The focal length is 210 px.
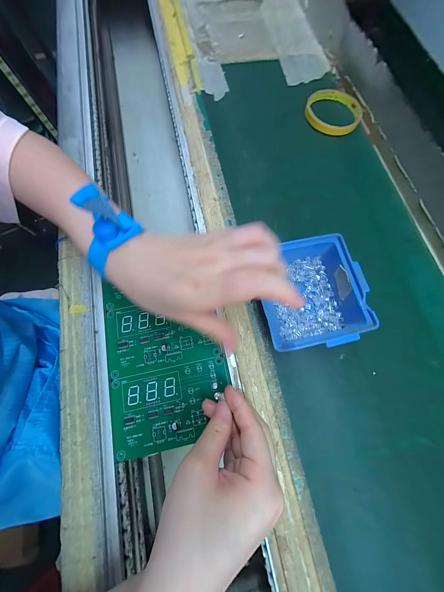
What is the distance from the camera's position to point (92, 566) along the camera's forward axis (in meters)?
0.176

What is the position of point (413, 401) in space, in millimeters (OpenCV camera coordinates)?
(197, 109, 216)

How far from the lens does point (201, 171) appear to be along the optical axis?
289 millimetres

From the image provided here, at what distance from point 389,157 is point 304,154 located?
11.6 centimetres

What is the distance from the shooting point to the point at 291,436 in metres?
0.202

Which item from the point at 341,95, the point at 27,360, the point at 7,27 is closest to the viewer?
the point at 27,360

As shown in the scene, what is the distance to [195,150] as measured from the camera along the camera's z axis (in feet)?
0.983

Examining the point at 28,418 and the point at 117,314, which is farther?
the point at 28,418

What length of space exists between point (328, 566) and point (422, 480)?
0.115 m

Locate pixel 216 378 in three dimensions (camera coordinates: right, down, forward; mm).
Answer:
(-6, 89, 226)

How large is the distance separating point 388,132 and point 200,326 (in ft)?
1.201

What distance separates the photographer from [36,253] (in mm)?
936

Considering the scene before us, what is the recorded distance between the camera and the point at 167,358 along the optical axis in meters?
0.232

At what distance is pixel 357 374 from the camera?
222 millimetres

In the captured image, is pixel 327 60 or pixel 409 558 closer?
pixel 409 558

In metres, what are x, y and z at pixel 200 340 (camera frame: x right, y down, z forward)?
(-0.025, 0.050, 0.237)

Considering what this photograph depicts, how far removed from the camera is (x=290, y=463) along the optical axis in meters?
0.197

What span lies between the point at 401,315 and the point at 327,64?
0.432 meters

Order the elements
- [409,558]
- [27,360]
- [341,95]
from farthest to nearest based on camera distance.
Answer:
1. [341,95]
2. [27,360]
3. [409,558]

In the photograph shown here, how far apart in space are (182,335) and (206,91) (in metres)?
0.386

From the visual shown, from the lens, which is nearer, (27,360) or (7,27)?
(27,360)

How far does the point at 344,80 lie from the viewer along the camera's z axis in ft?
1.105

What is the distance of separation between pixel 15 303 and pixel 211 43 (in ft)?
1.886
